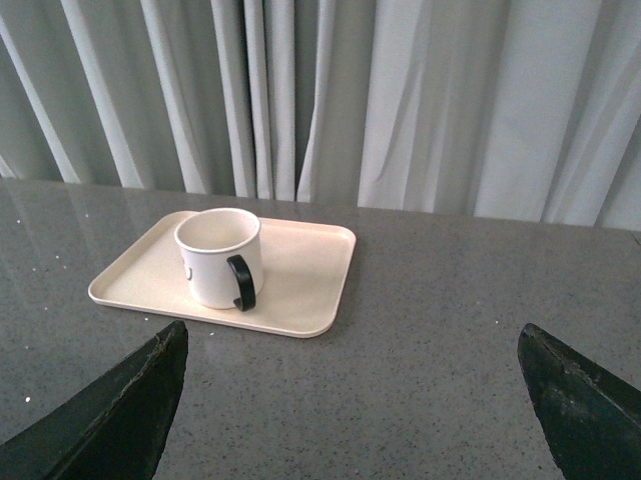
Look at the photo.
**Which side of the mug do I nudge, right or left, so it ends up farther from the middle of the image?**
Right

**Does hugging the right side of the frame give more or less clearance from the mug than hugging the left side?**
More

